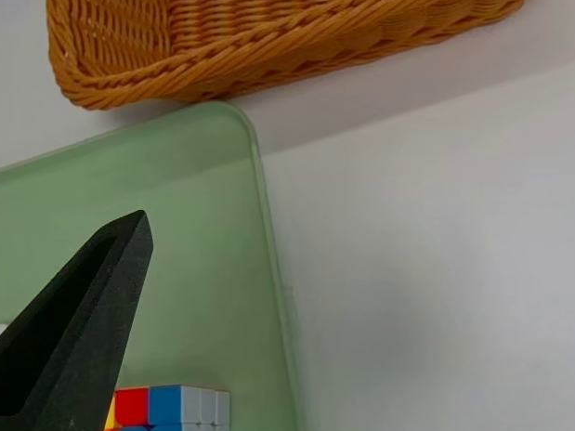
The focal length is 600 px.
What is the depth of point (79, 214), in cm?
39.9
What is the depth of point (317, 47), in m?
0.34
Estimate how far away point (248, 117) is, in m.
0.38
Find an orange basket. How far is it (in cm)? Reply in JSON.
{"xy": [183, 25], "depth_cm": 40.4}
